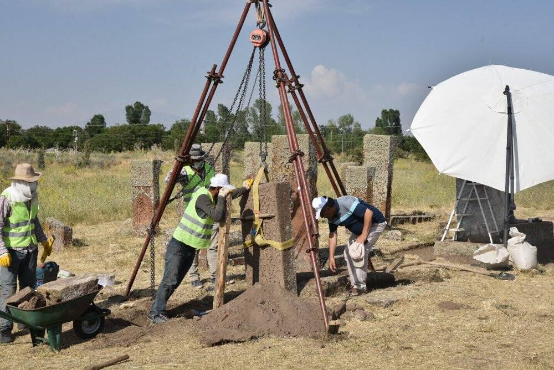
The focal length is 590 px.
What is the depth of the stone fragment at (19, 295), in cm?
574.2
